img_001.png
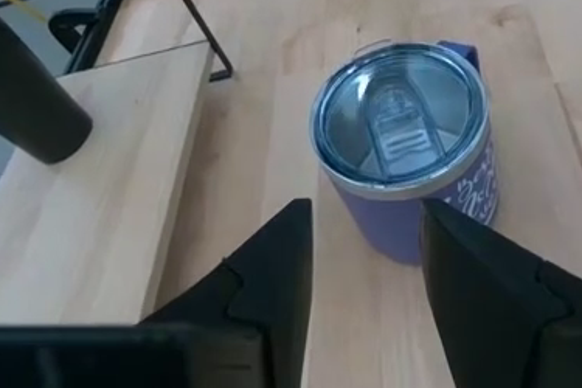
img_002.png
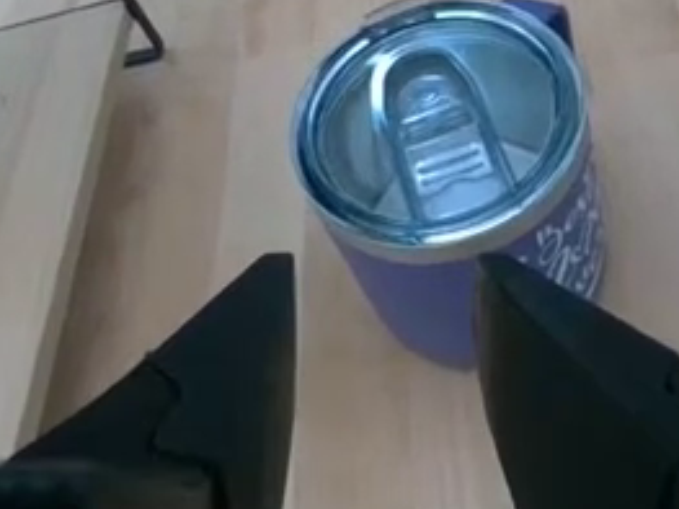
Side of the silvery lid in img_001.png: right.
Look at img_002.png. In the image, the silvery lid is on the right.
